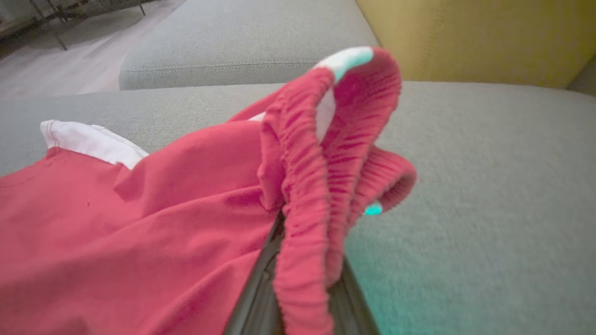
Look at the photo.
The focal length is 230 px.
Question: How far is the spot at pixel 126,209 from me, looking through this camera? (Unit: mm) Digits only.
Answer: 166

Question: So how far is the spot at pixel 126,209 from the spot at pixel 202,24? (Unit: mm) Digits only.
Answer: 546

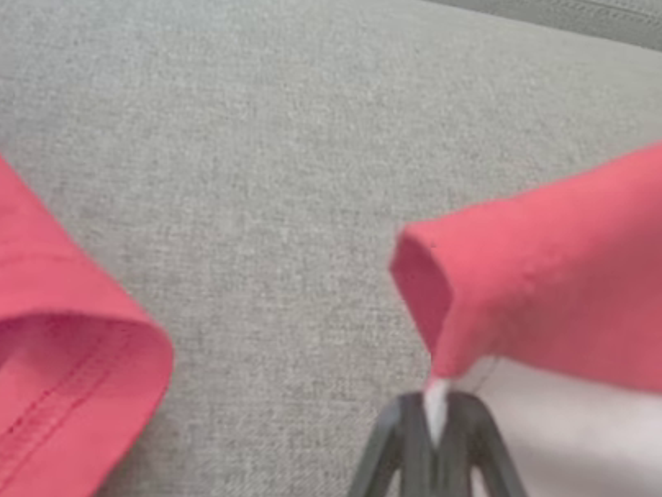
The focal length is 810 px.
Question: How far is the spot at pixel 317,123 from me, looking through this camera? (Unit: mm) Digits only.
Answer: 257

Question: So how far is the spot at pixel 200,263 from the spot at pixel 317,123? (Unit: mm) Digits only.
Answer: 75

